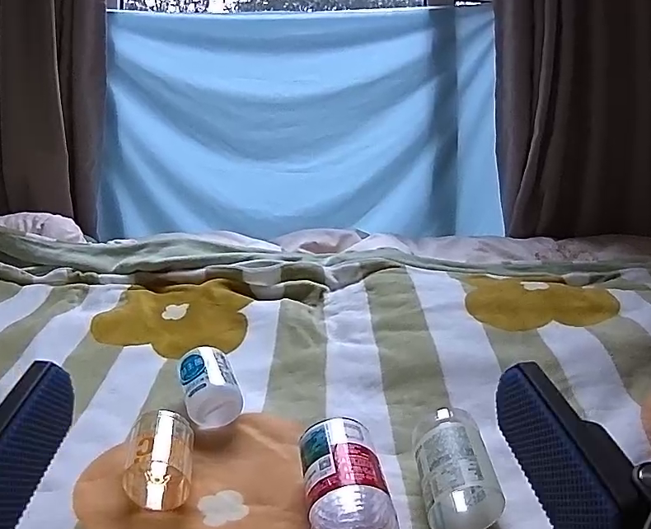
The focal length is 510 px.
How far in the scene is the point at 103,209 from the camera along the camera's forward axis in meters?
1.29

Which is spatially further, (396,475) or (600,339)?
(600,339)

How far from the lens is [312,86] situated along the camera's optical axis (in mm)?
1248

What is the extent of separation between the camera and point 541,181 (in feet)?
3.69

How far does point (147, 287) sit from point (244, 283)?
188 mm

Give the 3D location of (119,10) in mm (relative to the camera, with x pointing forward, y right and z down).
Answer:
(1160, -546, -682)

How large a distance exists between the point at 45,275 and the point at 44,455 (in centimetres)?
86.7

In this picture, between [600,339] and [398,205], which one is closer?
[600,339]

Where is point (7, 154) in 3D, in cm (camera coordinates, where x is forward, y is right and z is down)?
(104.3, -77.6, -26.0)

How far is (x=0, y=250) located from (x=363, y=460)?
0.83m

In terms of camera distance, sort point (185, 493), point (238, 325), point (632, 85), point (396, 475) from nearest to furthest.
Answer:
point (185, 493)
point (396, 475)
point (238, 325)
point (632, 85)

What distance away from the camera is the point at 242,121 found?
4.158 ft

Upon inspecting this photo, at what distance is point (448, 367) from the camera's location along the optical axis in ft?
1.97

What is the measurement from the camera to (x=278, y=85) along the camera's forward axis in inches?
49.02

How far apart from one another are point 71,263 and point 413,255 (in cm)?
64.7

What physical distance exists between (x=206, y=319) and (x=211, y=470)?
0.32 m

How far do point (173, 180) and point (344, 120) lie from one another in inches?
18.98

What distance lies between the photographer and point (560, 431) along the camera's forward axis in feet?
0.29

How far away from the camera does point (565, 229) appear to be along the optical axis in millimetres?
1177

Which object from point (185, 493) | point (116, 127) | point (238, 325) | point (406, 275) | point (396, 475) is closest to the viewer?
point (185, 493)

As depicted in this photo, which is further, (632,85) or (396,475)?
(632,85)

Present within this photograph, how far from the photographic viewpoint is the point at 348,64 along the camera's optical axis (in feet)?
4.05

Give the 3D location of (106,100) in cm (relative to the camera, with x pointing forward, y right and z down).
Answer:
(121.2, -58.0, -43.5)
